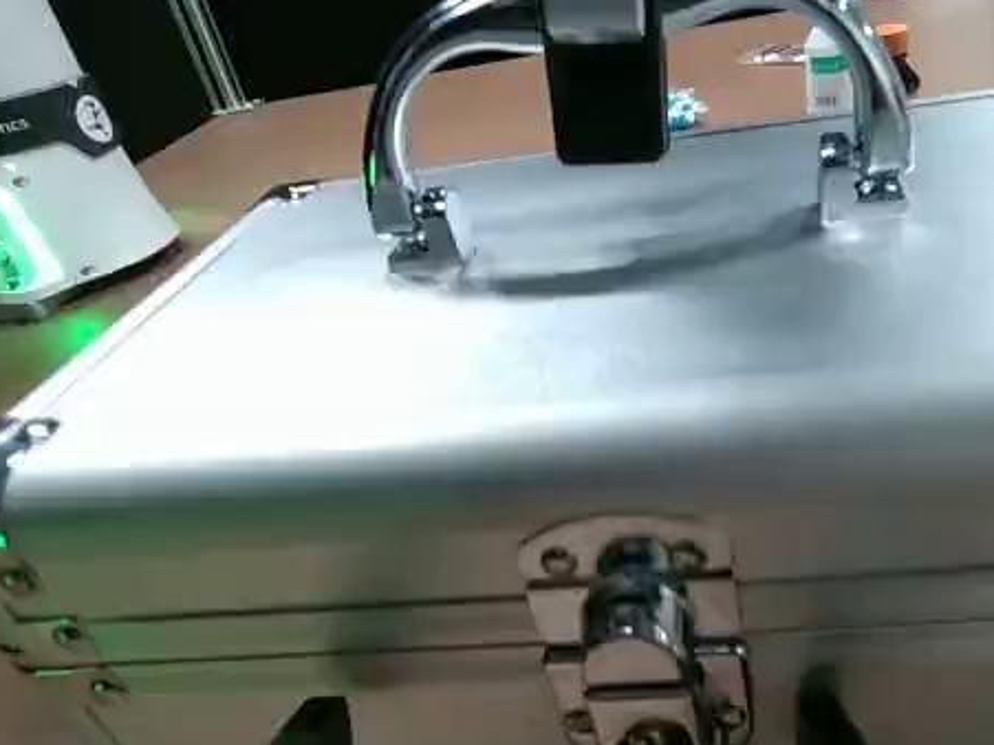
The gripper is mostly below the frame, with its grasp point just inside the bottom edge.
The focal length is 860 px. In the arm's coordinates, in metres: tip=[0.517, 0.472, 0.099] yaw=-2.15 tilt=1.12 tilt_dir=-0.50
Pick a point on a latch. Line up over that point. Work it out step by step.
Latch: at (631, 596)
Spot straight below the gripper: (579, 717)
Offset right in the image ≈ 0.016 m
Offset up in the image ≈ -0.010 m, ignoring height (the point only appears above the landing spot because of the viewpoint)
Image right, in the arm's axes = (cos(yaw), sin(yaw)) = (cos(-2.15), sin(-2.15)) = (-0.547, -0.837)
Image up, in the arm's axes = (-sin(yaw), cos(yaw)) = (0.837, -0.547)
Move = offset right × image right + offset up × image up = 0.016 × (-0.547, -0.837) + (-0.010) × (0.837, -0.547) = (-0.017, -0.008) m
Goal = tip + move = (0.517, 0.472) + (-0.017, -0.008) = (0.500, 0.464) m
Distance to move = √((-0.017)² + (-0.008)²) = 0.019 m
Already lined up (within 0.02 m)? 0.019 < 0.02, so yes
